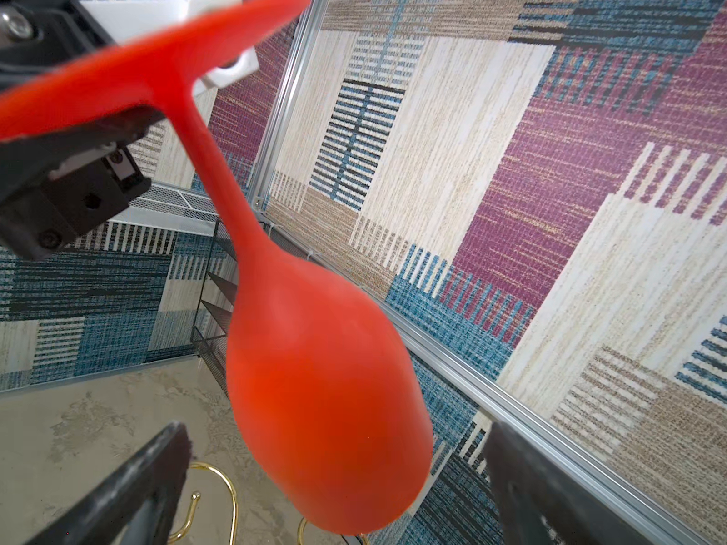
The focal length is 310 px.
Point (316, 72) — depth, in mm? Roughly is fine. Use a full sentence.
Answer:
The image puts point (316, 72) at a depth of 673 millimetres.
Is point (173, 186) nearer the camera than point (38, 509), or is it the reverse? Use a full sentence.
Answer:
Weighing point (173, 186) against point (38, 509) for camera distance, the nearer is point (38, 509).
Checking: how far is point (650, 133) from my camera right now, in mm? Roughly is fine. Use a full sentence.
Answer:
Looking through the camera, point (650, 133) is about 378 millimetres away.
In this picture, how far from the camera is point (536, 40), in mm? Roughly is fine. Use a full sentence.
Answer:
Point (536, 40) is at a depth of 436 millimetres.
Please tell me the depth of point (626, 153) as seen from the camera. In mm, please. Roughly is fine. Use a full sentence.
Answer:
In camera coordinates, point (626, 153) has a depth of 390 millimetres.
